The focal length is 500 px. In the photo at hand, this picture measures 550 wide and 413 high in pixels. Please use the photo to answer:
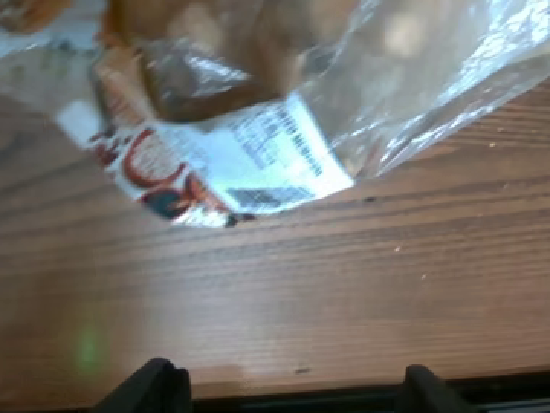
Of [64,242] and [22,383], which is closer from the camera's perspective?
[64,242]

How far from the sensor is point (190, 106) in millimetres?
111

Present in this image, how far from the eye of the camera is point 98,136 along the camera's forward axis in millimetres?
122

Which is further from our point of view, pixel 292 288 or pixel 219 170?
pixel 292 288

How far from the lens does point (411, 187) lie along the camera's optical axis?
0.643ft

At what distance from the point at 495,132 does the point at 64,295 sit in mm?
189

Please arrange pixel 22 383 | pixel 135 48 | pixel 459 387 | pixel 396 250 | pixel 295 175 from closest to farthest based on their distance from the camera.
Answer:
pixel 135 48
pixel 295 175
pixel 396 250
pixel 22 383
pixel 459 387

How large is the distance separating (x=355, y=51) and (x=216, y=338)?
19.0 centimetres

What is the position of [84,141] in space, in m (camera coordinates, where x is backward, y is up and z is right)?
(-0.120, 0.016, -0.046)

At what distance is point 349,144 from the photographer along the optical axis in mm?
126

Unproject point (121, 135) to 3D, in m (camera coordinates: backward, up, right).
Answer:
(-0.127, 0.018, -0.039)

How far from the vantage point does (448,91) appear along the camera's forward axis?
122 mm

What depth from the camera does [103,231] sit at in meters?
0.192

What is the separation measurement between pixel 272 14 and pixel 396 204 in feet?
0.382

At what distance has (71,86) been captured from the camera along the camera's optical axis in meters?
0.110

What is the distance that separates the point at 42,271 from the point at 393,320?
6.98 inches

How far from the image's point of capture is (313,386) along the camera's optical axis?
320 mm

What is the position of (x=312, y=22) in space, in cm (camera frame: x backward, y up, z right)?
(-10.6, 3.9, 0.8)

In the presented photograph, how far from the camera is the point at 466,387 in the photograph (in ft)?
1.143

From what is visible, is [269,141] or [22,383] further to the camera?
[22,383]

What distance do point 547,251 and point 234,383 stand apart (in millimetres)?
191

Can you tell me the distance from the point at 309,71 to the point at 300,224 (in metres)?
0.104

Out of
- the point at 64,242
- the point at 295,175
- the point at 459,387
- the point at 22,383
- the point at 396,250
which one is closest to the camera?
the point at 295,175
